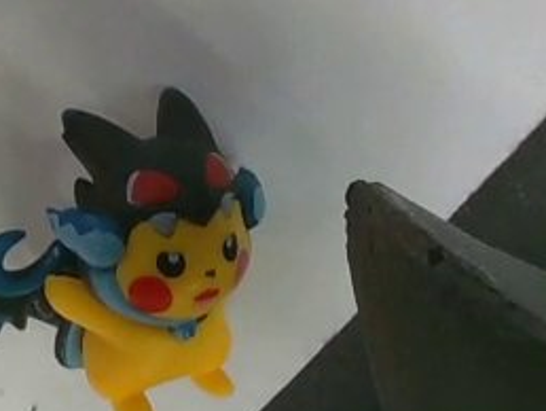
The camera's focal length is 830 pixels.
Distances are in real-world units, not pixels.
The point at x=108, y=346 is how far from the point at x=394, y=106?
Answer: The distance is about 3.0 inches.
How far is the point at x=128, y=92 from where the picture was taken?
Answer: 7.2 inches.
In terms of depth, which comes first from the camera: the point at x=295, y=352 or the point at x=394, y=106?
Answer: The point at x=394, y=106, it seems.
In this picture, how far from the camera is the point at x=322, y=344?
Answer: 8.0 inches from the camera.
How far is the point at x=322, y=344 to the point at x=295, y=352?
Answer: My estimate is 0.3 inches.
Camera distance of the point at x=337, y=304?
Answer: About 7.8 inches.
